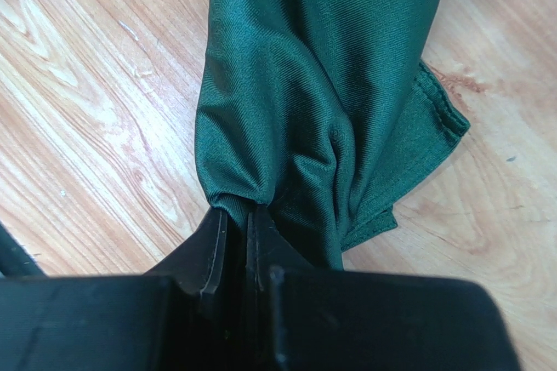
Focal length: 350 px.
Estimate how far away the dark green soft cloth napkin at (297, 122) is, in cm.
13.9
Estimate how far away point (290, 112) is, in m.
0.131
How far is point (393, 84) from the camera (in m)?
0.130
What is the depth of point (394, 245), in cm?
15.4
